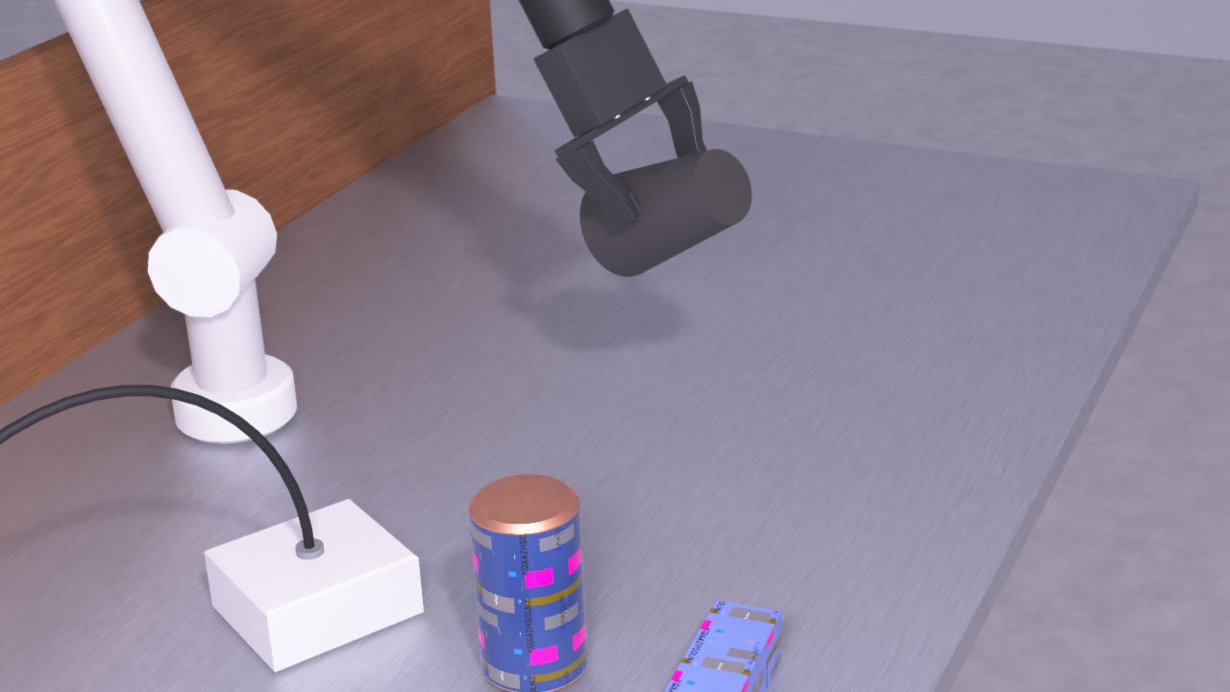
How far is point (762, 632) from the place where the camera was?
113.8 cm

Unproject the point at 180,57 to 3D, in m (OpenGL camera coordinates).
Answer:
(-0.382, 0.254, -1.659)

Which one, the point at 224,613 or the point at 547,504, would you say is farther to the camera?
the point at 224,613

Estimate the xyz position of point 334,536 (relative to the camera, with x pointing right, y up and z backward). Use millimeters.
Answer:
(-184, -125, -1238)

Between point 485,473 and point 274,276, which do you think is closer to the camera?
point 485,473

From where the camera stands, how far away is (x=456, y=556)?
51.04 inches

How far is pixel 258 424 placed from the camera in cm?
144.9

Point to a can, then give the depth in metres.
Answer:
(528, 582), 1.111 metres

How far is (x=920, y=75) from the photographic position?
5.102 meters

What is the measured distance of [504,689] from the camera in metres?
1.151

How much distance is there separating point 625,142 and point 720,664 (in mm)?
999

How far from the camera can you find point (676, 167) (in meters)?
1.301

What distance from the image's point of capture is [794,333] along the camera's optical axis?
1590mm

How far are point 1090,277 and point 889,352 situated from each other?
237mm

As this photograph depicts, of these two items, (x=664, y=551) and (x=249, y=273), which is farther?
(x=249, y=273)

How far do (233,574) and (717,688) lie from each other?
0.327 metres

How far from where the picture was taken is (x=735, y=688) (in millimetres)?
1090

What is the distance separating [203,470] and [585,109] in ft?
1.328
